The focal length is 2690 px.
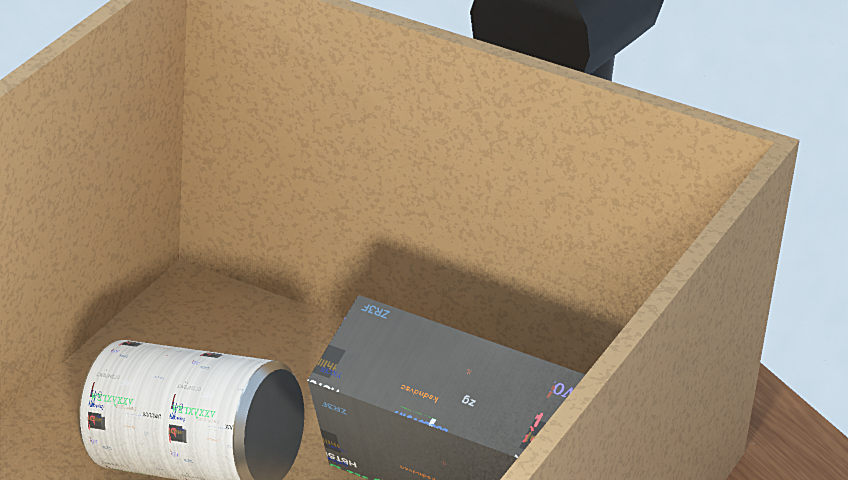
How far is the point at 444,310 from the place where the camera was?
1.655 meters

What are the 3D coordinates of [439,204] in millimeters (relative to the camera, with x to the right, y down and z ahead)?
(9, -21, 1618)

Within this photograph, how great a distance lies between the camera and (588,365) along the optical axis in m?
1.623

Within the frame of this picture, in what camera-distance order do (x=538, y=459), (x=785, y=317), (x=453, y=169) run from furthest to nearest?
(x=785, y=317) > (x=453, y=169) > (x=538, y=459)

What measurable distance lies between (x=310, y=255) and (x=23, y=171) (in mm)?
234

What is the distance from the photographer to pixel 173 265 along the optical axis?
5.677ft

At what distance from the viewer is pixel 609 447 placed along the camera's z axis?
1.329 meters

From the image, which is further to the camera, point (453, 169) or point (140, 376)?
point (453, 169)

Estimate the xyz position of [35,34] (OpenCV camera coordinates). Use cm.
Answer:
(-55.4, -29.3, 383.0)

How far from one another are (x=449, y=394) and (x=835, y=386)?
184.1cm

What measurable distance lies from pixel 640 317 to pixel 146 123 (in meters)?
0.422

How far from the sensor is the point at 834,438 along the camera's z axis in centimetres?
163.3

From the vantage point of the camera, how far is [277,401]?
149.5 cm

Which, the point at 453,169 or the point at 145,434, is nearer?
the point at 145,434

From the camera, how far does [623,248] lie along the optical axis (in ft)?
5.152

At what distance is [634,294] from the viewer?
1582 mm

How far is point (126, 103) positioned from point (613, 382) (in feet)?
1.422
